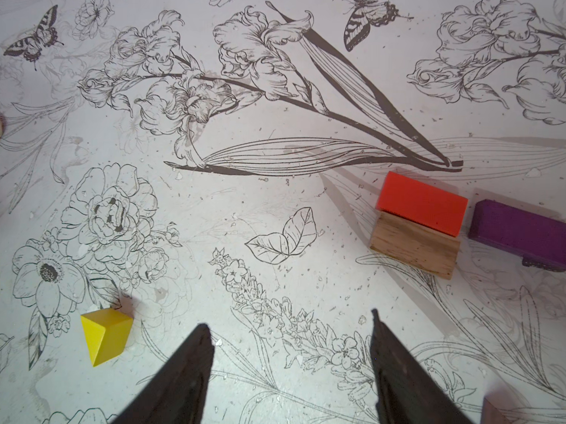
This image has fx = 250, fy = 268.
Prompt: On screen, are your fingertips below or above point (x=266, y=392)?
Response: above

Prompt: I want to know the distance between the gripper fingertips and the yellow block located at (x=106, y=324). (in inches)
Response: 7.8 inches

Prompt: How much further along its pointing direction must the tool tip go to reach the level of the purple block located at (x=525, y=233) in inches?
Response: 3.5 inches

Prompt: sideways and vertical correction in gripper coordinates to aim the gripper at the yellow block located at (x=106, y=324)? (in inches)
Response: left 6.1 inches, down 3.8 inches

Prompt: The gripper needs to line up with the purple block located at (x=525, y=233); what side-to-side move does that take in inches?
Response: right 6.6 inches

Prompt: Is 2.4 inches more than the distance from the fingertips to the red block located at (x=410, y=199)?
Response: no

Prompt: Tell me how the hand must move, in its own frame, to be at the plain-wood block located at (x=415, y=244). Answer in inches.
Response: right 3.7 inches, down 1.2 inches, forward 3.7 inches

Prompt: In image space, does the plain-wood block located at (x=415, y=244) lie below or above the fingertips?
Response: above

